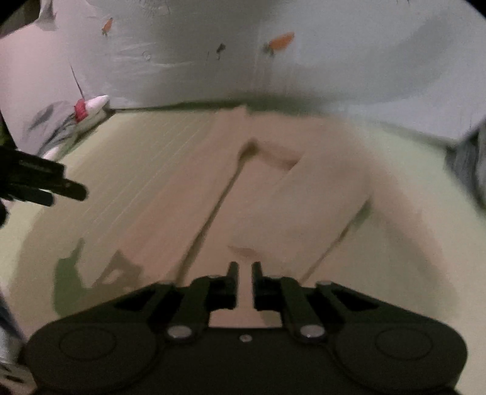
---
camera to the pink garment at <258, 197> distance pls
Approx. 10.9in.

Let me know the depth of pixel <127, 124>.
Approx. 21.4in.

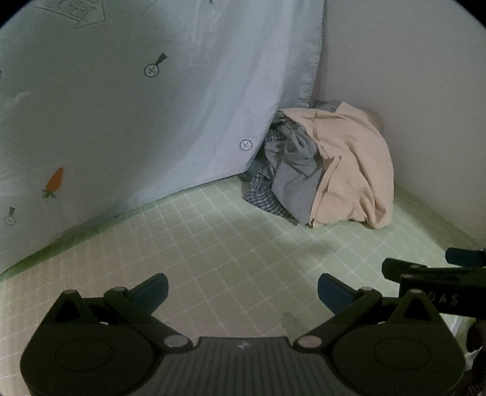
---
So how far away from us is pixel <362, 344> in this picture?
Approx. 2.0in.

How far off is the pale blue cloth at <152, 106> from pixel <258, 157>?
Approx. 10.8in.

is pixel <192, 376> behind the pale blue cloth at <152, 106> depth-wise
No.

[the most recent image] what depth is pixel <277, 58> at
Approx. 17.3in.

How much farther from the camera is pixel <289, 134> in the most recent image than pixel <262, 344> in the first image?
16.4in.

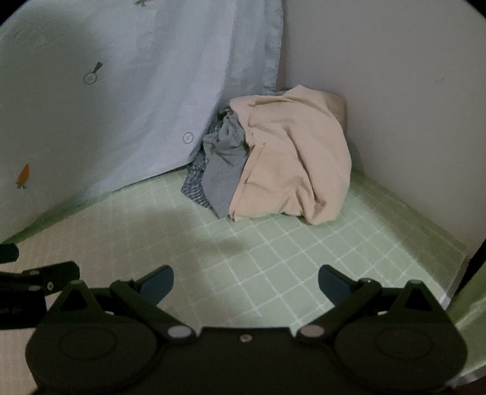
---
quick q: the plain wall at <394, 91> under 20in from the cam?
Yes.

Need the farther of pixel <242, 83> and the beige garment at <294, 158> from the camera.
Pixel <242, 83>.

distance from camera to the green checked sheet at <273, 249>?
Approx. 13.8in.

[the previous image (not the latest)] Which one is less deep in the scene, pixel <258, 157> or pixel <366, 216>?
Pixel <366, 216>.

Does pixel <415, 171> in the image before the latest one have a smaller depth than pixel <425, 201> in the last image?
No.

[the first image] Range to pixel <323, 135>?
Approx. 14.8in.

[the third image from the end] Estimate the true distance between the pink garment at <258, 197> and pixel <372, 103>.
Approx. 14.2in.

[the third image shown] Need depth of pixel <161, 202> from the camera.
Approx. 18.2in.

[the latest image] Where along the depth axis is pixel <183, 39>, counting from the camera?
Approx. 14.8in.

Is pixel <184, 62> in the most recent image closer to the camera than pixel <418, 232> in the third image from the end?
No.

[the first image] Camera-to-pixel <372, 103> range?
Approx. 15.6in.

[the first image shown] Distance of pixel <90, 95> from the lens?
Approx. 21.8in.

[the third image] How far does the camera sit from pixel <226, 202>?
Approx. 15.4in.

